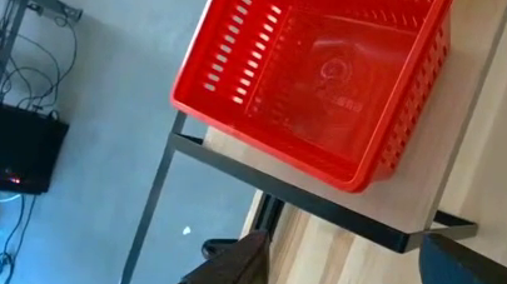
Q: Move the jaws to point at the red basket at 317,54: how far each way? Round it. Tell me briefly.
A: Shift 1 centimetre to the left and 4 centimetres up.
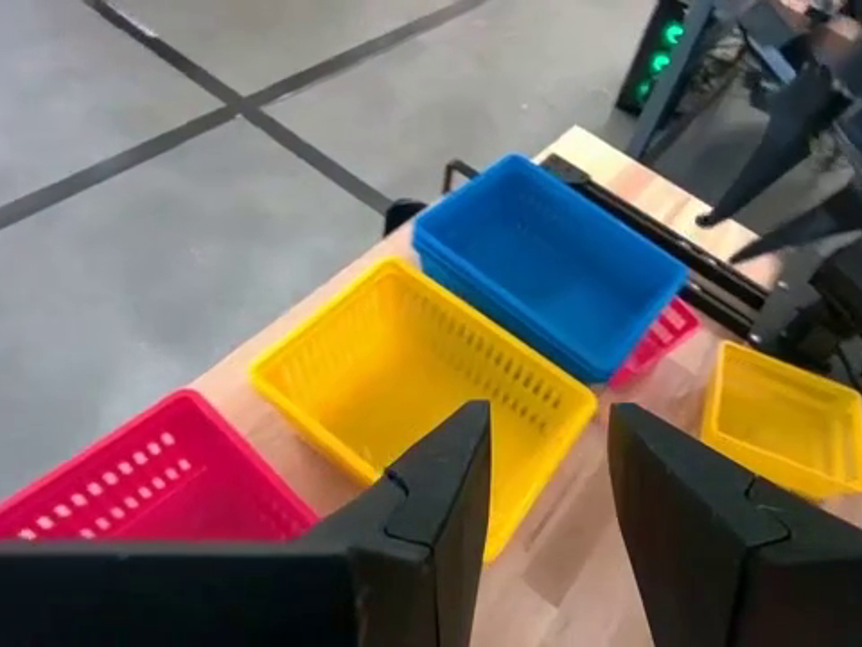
Q: Move the jaws to point at the red basket at 173,482: how far each way? Round it. Tell me briefly.
A: Shift 18 centimetres to the left and 12 centimetres down.
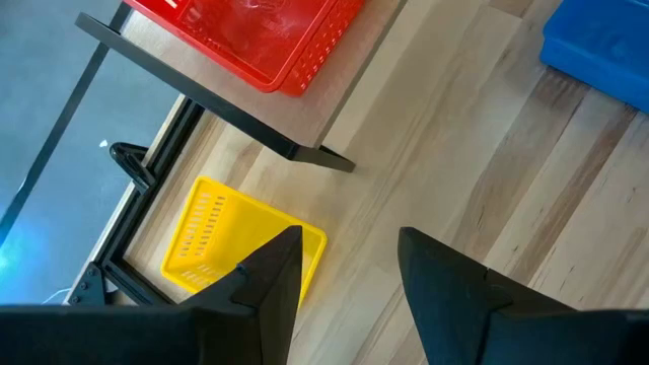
Q: Move the jaws to point at the red basket at 269,39: how far each way? Round it. Tell me briefly.
A: Shift 5 centimetres to the left and 7 centimetres up.
